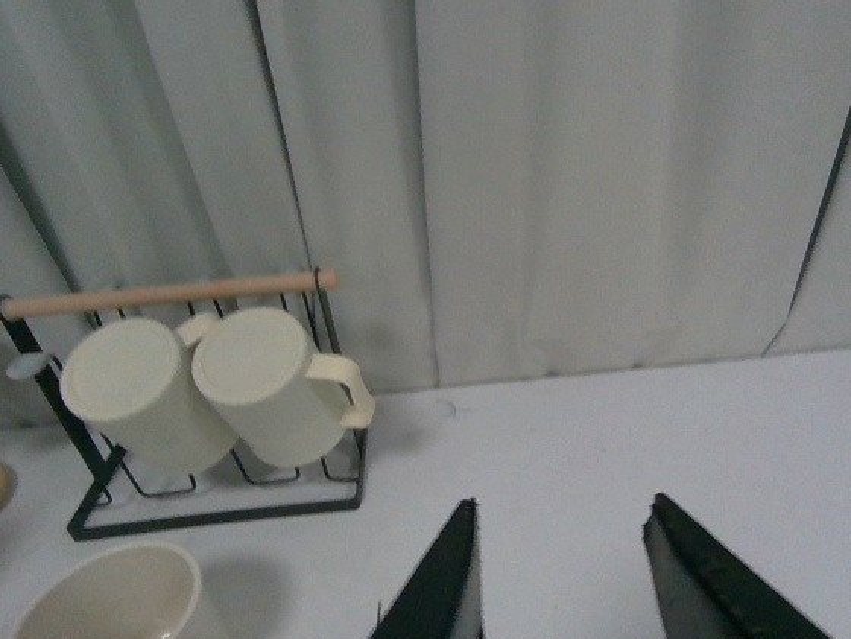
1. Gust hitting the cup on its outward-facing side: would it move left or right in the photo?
right
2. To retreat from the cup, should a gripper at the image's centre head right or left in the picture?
right
